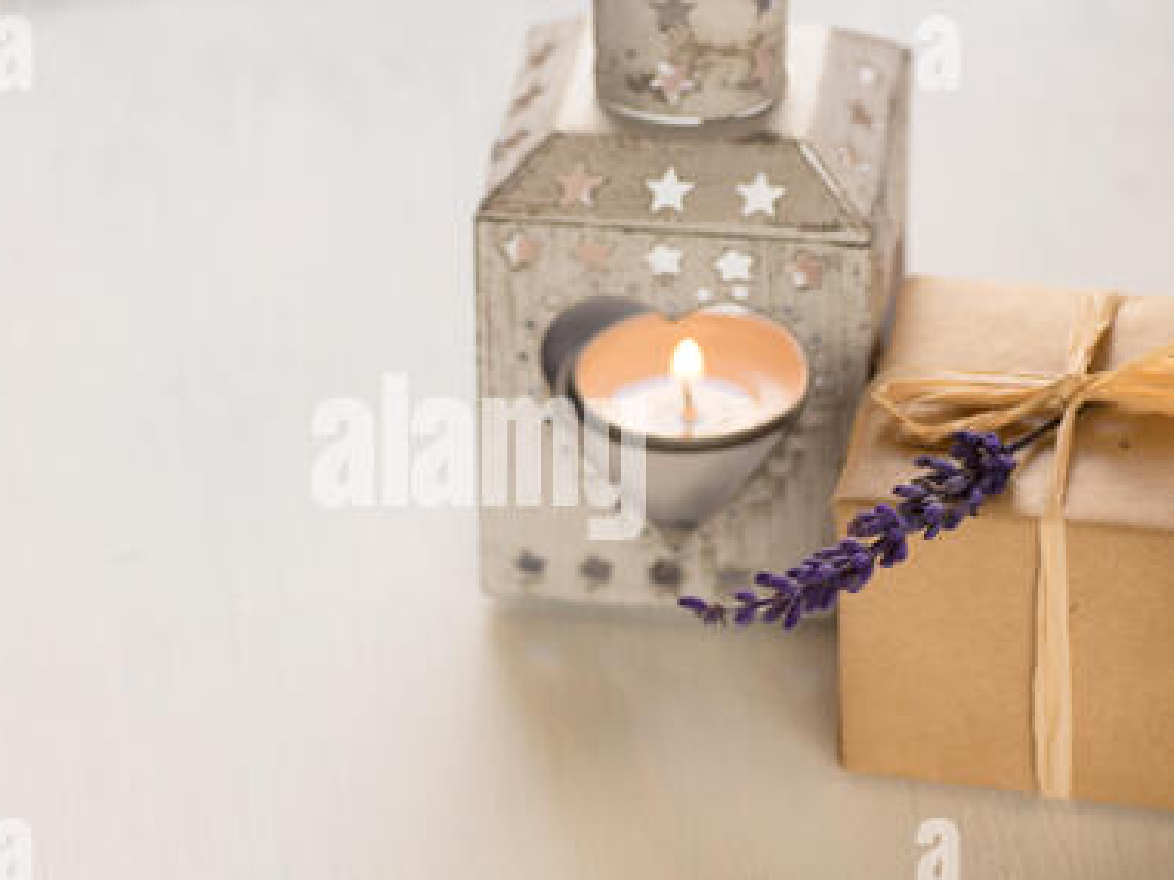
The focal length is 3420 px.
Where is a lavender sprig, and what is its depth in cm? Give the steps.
Position in the image: (875, 535)
Edge pixels: (715, 625), (1048, 427)
Size in pixels = √((1048 − 715)² + (625 − 427)²) = 387 px
Real size ≈ 5.8 cm
Distance from the camera = focal length × real size / size in pixels = 3420 × 5.8 / 387 = 51.3 cm
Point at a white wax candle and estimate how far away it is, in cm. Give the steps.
Position in the image: (671, 409)
Edge pixels: (591, 406), (767, 412)
Size in pixels = √((767 − 591)² + (412 − 406)²) = 176 px
Real size ≈ 3.0 cm
Distance from the camera = focal length × real size / size in pixels = 3420 × 3.0 / 176 = 58.3 cm
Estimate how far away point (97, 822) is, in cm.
56.0
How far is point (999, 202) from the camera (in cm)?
67.8
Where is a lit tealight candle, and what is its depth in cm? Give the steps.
Position in the image: (693, 402)
Edge pixels: (573, 396), (801, 409)
Size in pixels = √((801 − 573)² + (409 − 396)²) = 228 px
Real size ≈ 3.9 cm
Distance from the camera = focal length × real size / size in pixels = 3420 × 3.9 / 228 = 58.5 cm
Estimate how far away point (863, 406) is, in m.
0.554
